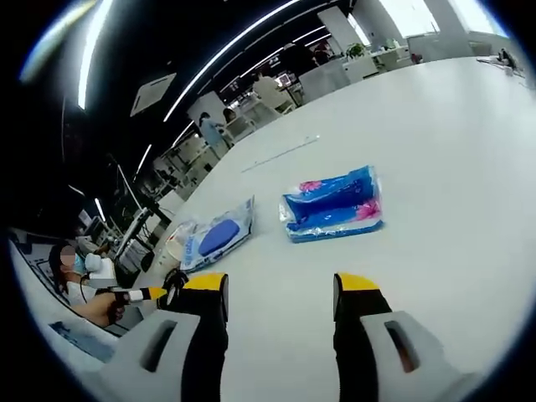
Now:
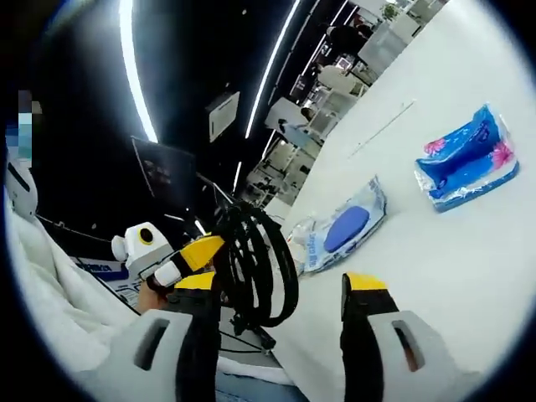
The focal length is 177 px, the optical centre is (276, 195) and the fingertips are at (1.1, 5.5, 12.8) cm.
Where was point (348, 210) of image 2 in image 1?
[224, 222]
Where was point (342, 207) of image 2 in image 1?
[220, 217]
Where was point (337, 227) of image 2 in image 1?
[212, 235]
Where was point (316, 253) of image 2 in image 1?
[192, 254]
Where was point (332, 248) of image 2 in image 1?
[204, 252]
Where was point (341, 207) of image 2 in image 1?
[219, 217]
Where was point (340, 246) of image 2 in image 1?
[210, 252]
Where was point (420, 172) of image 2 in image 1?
[284, 205]
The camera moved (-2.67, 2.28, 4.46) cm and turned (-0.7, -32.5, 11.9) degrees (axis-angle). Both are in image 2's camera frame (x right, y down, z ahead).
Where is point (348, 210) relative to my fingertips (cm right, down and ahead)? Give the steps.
Match in image 1: (224, 222)
Lens distortion: too large to triangulate
Depth ≈ 32.4 cm
Right of the camera ≈ 14.0 cm
Down from the camera ≈ 2.9 cm
From the fingertips = (right, down, depth) − fingertips = (14.0, 2.9, 32.4) − (1.1, 5.5, 12.8) = (12.9, -2.6, 19.6) cm
Is that point where the fingertips would close? no
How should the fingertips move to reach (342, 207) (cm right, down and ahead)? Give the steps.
Match in image 1: (220, 217)
Lens distortion: too large to triangulate
Depth ≈ 35.5 cm
Right of the camera ≈ 13.7 cm
Down from the camera ≈ 2.5 cm
From the fingertips = (right, down, depth) − fingertips = (13.7, 2.5, 35.5) − (1.1, 5.5, 12.8) = (12.6, -3.0, 22.7) cm
Is that point where the fingertips would close? no
